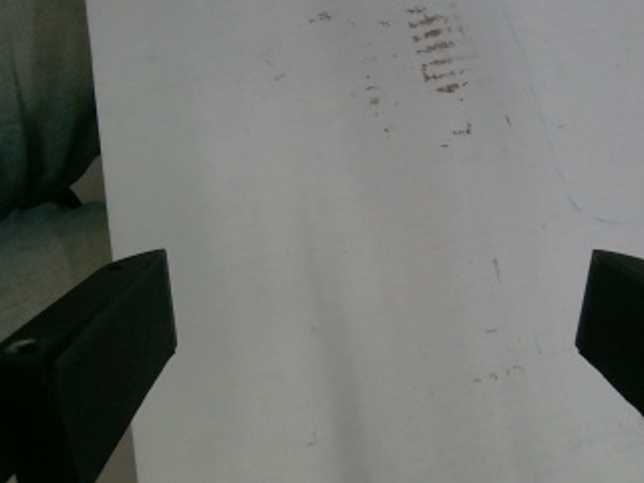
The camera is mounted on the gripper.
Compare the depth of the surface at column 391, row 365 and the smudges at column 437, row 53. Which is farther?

smudges at column 437, row 53

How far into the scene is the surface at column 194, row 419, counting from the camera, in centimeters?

25.5

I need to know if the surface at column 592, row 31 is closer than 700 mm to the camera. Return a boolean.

true

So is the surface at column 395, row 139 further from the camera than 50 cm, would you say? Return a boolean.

false

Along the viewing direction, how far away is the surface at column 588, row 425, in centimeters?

26.2

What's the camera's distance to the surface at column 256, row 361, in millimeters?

263

